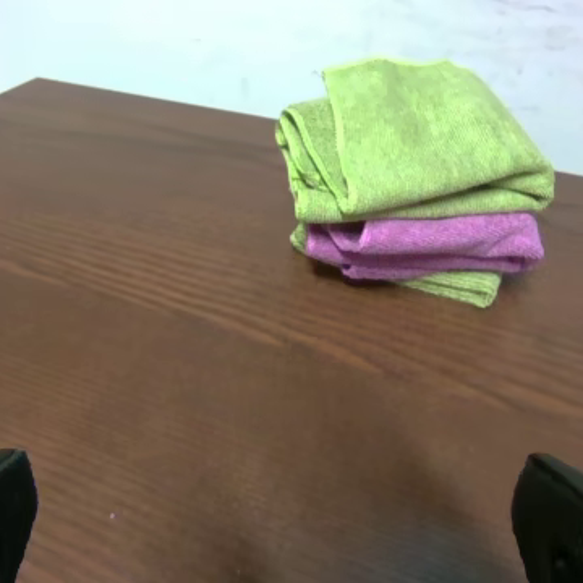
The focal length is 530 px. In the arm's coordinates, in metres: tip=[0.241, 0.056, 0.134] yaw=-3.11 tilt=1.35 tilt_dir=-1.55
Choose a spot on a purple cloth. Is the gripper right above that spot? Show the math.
Purple cloth: at (436, 243)
Spot straight below the gripper: below the picture
Offset right in the picture ≈ 0.109 m
Offset up in the picture ≈ 0.219 m
Picture right, in the arm's axes = (cos(yaw), sin(yaw)) = (cos(-3.11), sin(-3.11)) = (-1.000, -0.032)
Picture up, in the arm's axes = (-sin(yaw), cos(yaw)) = (0.032, -1.000)
Move = offset right × picture right + offset up × picture up = 0.109 × (-1.000, -0.032) + 0.219 × (0.032, -1.000) = (-0.102, -0.222) m
Target = tip + move = (0.241, 0.056) + (-0.102, -0.222) = (0.139, -0.166) m
Length of the move = √((-0.102)² + (-0.222)²) = 0.244 m
Lined up (within 0.02 m)? 0.244 ≥ 0.02, so no
